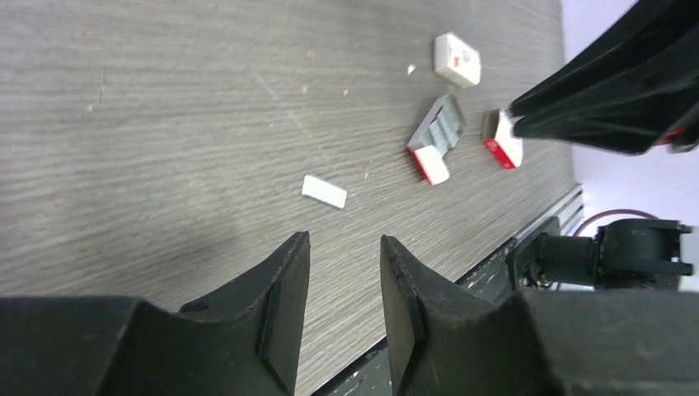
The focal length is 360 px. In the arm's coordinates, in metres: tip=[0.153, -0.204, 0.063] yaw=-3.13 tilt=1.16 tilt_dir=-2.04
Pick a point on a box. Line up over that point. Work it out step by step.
Box: pixel (457, 58)
Going straight down, the gripper lands at: (267, 239)
Gap right in the picture ≈ 0.173 m
Gap up in the picture ≈ 0.152 m
Picture right, in the arm's axes = (cos(yaw), sin(yaw)) = (cos(-3.13), sin(-3.13)) = (-1.000, -0.012)
Picture up, in the arm's axes = (-sin(yaw), cos(yaw)) = (0.012, -1.000)
Move = gap right × picture right + gap up × picture up = 0.173 × (-1.000, -0.012) + 0.152 × (0.012, -1.000) = (-0.171, -0.154) m
Goal = tip + move = (0.153, -0.204) + (-0.171, -0.154) = (-0.018, -0.358) m
Distance to move = √((-0.171)² + (-0.154)²) = 0.230 m
Already lined up (within 0.02 m)? 0.230 ≥ 0.02, so no
